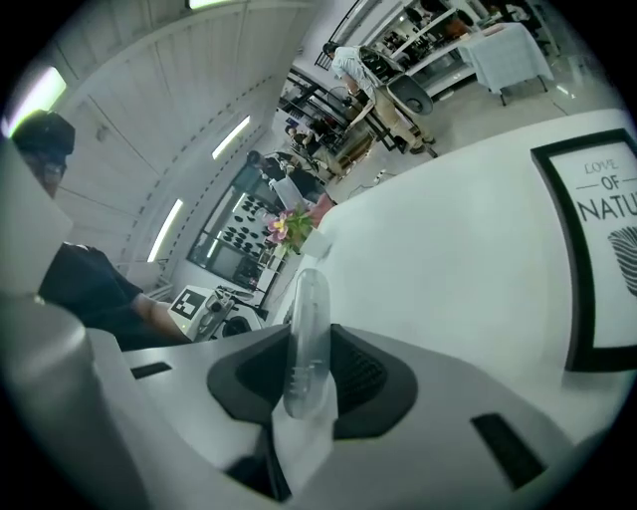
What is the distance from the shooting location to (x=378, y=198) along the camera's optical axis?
1.074 ft

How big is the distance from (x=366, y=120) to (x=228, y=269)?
4.788 meters

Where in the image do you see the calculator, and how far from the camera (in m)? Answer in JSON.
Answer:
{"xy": [306, 334], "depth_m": 0.090}

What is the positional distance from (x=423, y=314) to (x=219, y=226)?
4.894 m

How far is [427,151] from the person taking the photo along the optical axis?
1.309 meters

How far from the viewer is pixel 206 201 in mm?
3507

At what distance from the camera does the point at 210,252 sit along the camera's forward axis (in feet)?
12.443

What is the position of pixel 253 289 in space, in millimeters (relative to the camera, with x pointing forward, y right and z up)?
(4343, -2013, -1106)

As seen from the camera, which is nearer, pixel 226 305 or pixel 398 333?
pixel 398 333

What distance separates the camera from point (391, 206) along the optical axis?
0.275 m

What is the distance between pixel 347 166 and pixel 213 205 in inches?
154.04

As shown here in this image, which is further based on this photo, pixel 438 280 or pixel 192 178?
pixel 192 178

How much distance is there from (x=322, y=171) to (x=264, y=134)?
7.830 feet

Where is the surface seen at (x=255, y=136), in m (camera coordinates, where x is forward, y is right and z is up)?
(3.922, -2.047, 3.759)

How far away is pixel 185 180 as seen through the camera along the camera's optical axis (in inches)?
89.68

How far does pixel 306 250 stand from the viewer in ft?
1.230

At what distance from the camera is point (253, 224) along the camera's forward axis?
14.197ft

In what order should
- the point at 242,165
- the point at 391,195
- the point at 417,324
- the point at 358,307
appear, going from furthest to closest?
the point at 242,165 → the point at 391,195 → the point at 358,307 → the point at 417,324
